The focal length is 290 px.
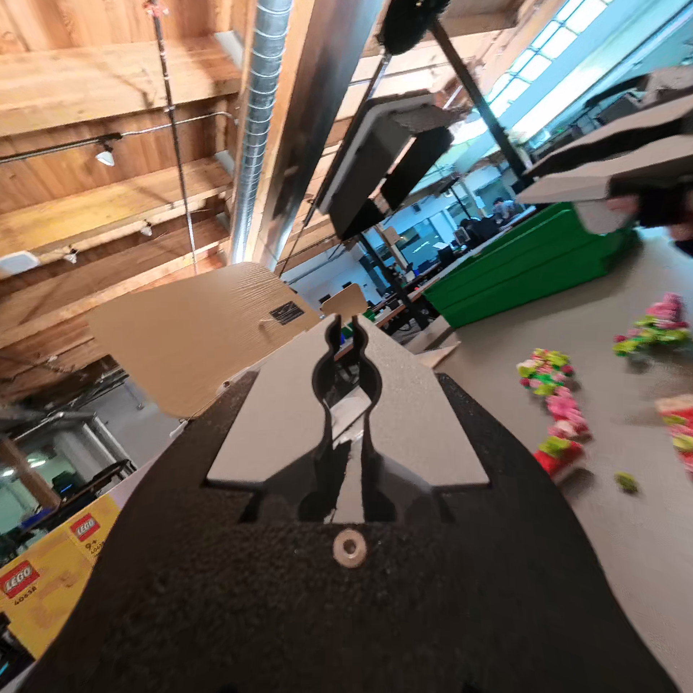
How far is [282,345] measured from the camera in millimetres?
538

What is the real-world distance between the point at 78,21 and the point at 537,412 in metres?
3.24

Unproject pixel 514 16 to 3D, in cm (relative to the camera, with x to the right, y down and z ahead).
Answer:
(253.7, -499.9, 439.9)

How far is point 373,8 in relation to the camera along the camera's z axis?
1808mm

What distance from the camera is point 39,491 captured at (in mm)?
4876

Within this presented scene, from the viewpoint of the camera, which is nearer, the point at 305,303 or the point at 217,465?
the point at 217,465

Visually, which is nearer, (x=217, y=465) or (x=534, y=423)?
(x=217, y=465)

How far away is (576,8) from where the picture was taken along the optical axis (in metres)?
4.63

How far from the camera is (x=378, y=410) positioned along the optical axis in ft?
0.27

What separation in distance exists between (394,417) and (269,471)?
1.36 inches

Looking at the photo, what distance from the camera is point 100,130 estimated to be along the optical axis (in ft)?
8.13

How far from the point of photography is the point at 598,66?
474.2 cm

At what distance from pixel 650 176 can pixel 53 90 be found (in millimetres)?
3036

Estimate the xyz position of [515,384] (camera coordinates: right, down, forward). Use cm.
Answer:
(16.7, 3.8, 28.7)

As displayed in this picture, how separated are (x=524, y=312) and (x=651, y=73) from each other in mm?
1903

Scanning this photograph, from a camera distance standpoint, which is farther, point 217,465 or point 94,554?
point 94,554

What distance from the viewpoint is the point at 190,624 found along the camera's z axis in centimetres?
4.1

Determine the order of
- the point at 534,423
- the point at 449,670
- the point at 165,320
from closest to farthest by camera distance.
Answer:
the point at 449,670 < the point at 534,423 < the point at 165,320

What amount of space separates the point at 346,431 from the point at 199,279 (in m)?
0.39

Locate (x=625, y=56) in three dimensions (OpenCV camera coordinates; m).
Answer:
(4.390, -4.554, 4.571)

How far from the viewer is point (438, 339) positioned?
61.3 centimetres

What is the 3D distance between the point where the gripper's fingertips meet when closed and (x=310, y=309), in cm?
49.1

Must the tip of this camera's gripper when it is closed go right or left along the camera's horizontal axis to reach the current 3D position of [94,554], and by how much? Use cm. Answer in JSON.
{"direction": "left", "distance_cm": 26.0}

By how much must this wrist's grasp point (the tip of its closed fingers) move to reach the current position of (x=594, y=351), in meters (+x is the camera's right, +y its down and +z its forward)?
(0.219, 0.019, 0.105)

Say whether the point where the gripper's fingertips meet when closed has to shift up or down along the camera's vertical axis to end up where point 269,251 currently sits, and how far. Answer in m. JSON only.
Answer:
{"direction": "up", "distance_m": 1.596}

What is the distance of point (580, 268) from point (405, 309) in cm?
184.6

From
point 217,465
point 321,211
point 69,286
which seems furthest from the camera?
point 69,286
